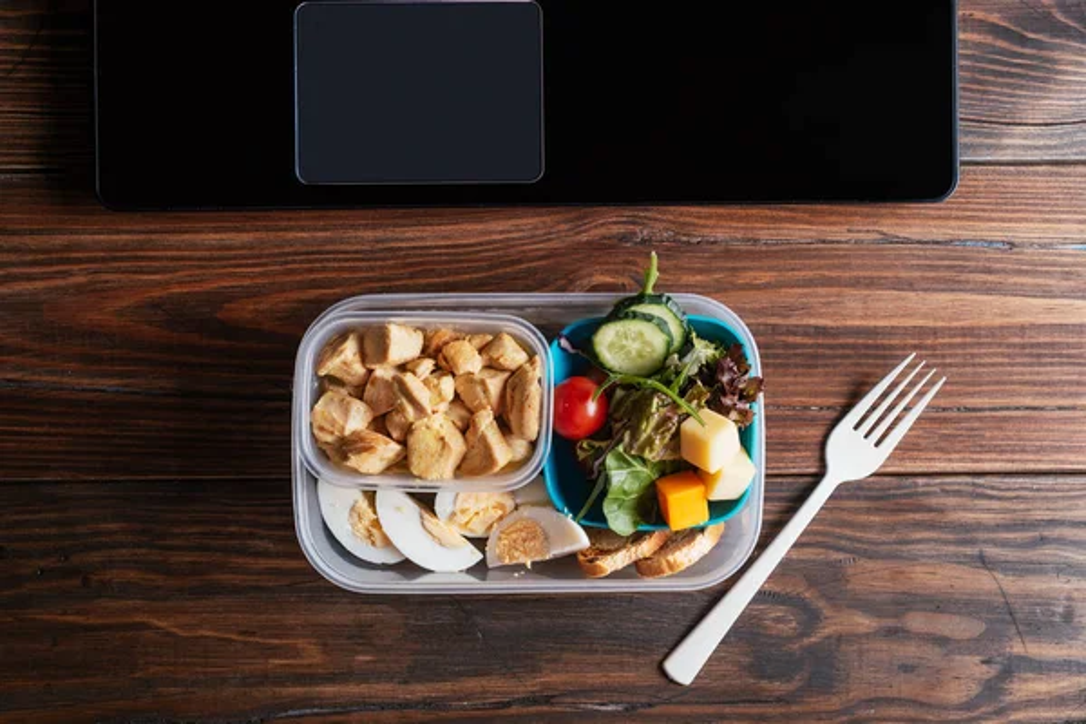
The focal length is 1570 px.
> distance camera the boiled egg slice at column 424, row 534
Spell it out.
sixty-five centimetres
> distance camera the plastic food container at column 540, row 572
Spell it out.
sixty-six centimetres
> distance camera the chicken piece at column 525, row 400
Spell it out.
sixty-three centimetres
> distance camera the plastic fork at column 842, row 467
Spell it out.
sixty-seven centimetres
> distance camera the toasted bread piece at column 618, row 551
Spell it out.
sixty-five centimetres
> distance camera the blue plastic tray at column 565, row 457
Spell it out.
sixty-six centimetres
